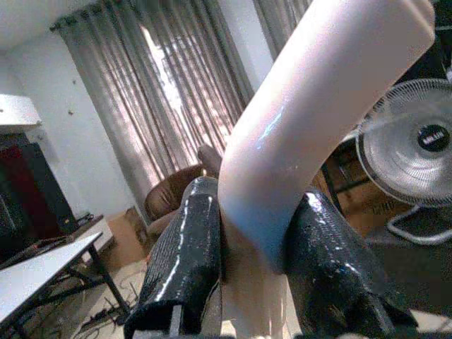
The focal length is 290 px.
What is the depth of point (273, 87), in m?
0.07
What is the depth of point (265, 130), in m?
0.06
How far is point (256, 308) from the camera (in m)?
0.09
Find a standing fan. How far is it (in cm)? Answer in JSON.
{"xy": [417, 152], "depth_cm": 92.5}
